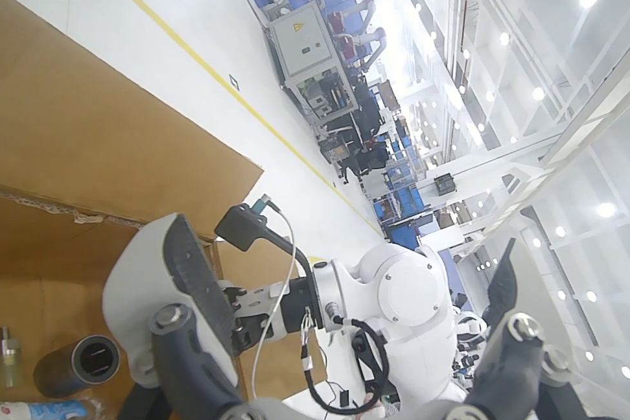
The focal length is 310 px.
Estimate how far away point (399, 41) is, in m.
7.270
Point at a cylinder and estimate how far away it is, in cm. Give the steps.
Pixel: (84, 363)
Edge pixels: (67, 345), (86, 388)
Size in pixels = sqrt((86 - 67)^2 + (388 - 345)^2) = 47 px
True size: about 4.7 cm
Depth = focal length * true size / size in pixels = 310 * 4.7 / 47 = 31.0 cm
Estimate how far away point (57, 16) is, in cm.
115.2
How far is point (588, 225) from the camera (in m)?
6.857
